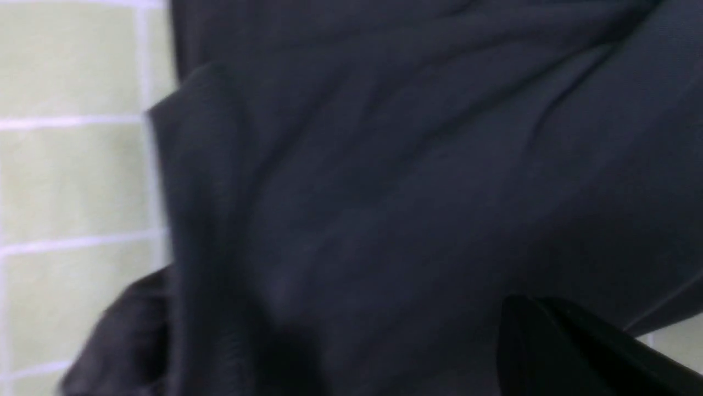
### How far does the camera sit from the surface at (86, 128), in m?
Around 0.167 m

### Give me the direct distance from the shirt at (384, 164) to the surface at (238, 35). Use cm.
Around 7.2 cm

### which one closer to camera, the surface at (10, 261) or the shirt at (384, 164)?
The surface at (10, 261)

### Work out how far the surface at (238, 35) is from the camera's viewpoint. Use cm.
Around 17.8 cm

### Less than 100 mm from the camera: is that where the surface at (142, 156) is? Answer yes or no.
No

